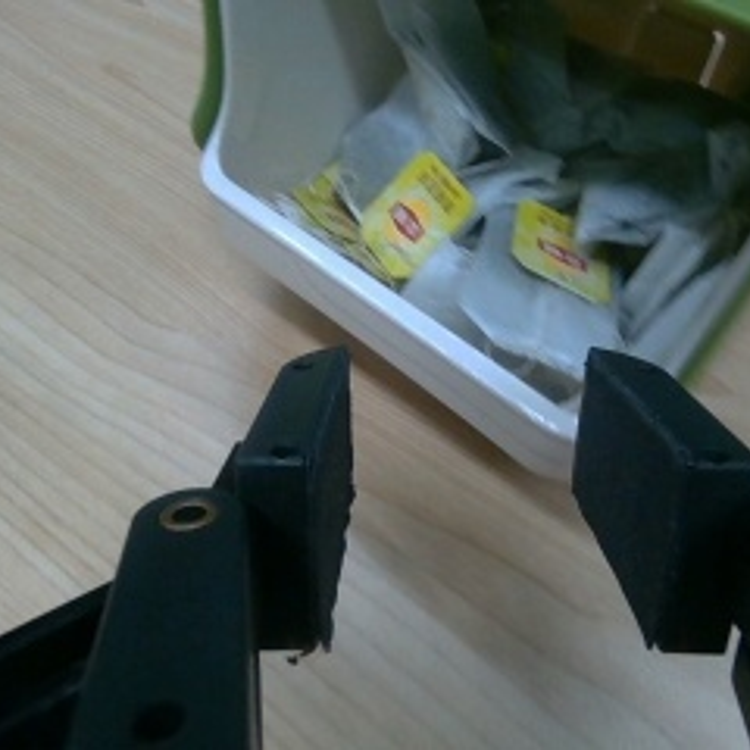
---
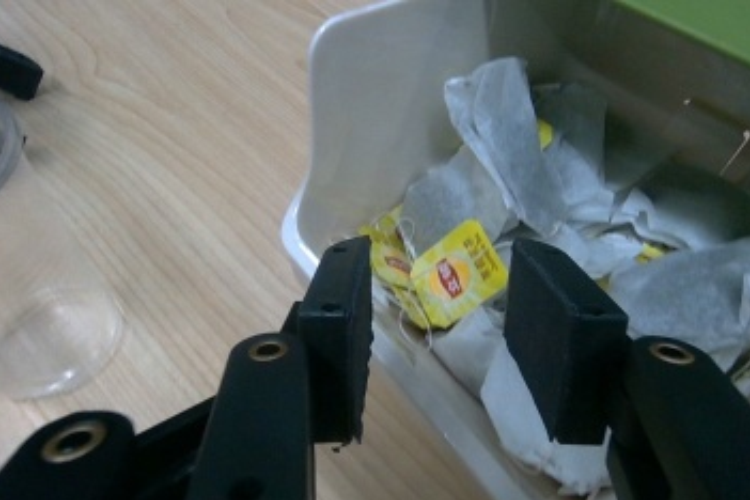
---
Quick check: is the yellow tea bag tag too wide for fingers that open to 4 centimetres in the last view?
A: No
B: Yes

A

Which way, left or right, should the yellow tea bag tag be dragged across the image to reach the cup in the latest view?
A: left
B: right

A

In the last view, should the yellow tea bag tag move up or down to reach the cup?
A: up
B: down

B

